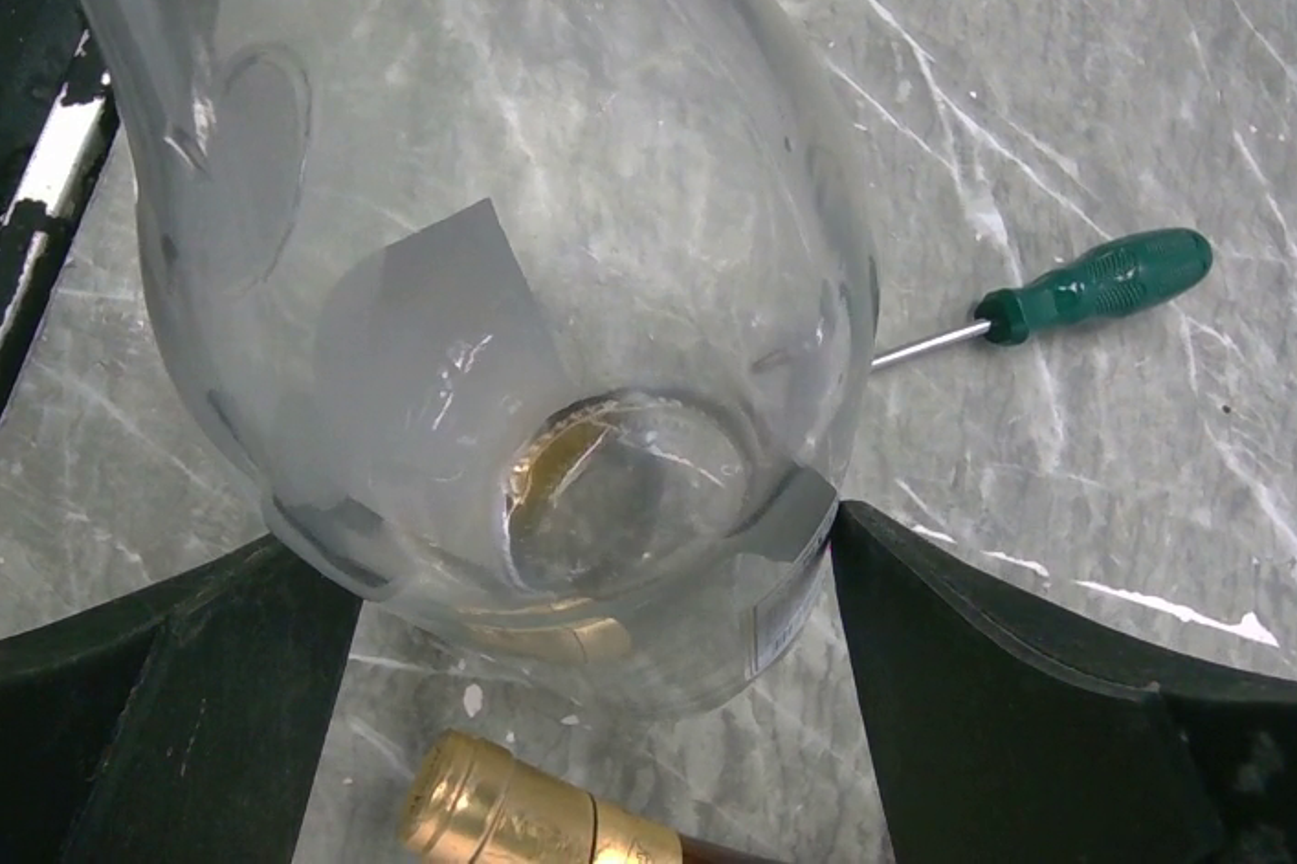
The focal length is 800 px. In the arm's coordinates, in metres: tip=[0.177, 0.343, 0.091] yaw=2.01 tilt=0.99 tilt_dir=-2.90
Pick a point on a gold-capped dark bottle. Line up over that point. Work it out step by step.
Gold-capped dark bottle: at (490, 813)
Going straight down, the gripper lands at: (528, 510)
Gap right in the picture ≈ -0.014 m
Gap up in the picture ≈ -0.066 m
Picture right, in the arm's axes = (cos(yaw), sin(yaw)) = (cos(2.01), sin(2.01)) = (-0.425, 0.905)
Picture up, in the arm's axes = (-sin(yaw), cos(yaw)) = (-0.905, -0.425)
Move = gap right × picture right + gap up × picture up = -0.014 × (-0.425, 0.905) + (-0.066) × (-0.905, -0.425) = (0.066, 0.015) m
Target = tip + move = (0.177, 0.343) + (0.066, 0.015) = (0.243, 0.358) m
Length of the move = √(0.066² + 0.015²) = 0.068 m
Lined up before the move (within 0.02 m)? 0.068 ≥ 0.02, so no
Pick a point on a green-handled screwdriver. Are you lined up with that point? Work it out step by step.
Green-handled screwdriver: at (1140, 268)
Going straight down, the gripper lands at: (528, 510)
Gap right in the picture ≈ 0.204 m
Gap up in the picture ≈ 0.080 m
Picture right, in the arm's axes = (cos(yaw), sin(yaw)) = (cos(2.01), sin(2.01)) = (-0.425, 0.905)
Picture up, in the arm's axes = (-sin(yaw), cos(yaw)) = (-0.905, -0.425)
Move = gap right × picture right + gap up × picture up = 0.204 × (-0.425, 0.905) + 0.080 × (-0.905, -0.425) = (-0.159, 0.151) m
Target = tip + move = (0.177, 0.343) + (-0.159, 0.151) = (0.018, 0.494) m
Length of the move = √((-0.159)² + 0.151²) = 0.219 m
Lined up (within 0.02 m)? 0.219 ≥ 0.02, so no
